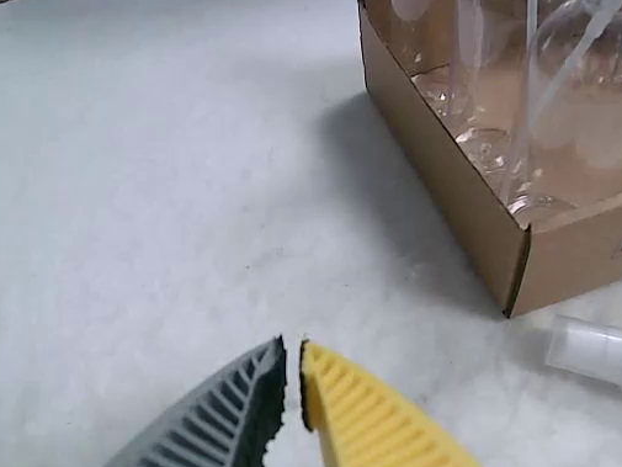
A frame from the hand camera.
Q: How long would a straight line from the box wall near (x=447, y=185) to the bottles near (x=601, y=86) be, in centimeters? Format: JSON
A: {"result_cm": 7.4}
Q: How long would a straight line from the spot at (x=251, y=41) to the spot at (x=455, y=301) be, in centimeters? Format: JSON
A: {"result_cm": 21.1}
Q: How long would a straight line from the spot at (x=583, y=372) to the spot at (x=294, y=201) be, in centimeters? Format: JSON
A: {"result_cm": 13.6}
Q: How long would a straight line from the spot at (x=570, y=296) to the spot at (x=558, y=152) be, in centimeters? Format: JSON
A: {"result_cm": 5.8}
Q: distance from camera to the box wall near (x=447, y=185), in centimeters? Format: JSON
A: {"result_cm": 21.9}
